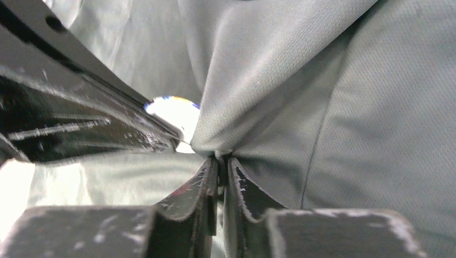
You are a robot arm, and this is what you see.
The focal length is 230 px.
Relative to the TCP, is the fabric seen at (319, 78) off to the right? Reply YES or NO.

YES.

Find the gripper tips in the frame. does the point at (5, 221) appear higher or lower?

Lower.

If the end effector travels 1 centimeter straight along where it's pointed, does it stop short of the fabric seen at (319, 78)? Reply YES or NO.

YES.

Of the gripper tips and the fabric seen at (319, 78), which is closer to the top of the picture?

The fabric seen at (319, 78).

